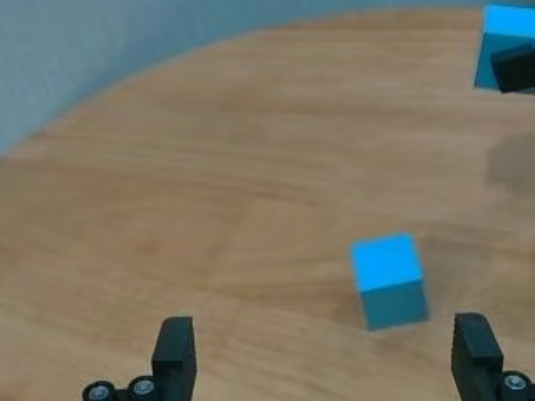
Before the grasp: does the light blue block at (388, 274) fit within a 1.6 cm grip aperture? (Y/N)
N
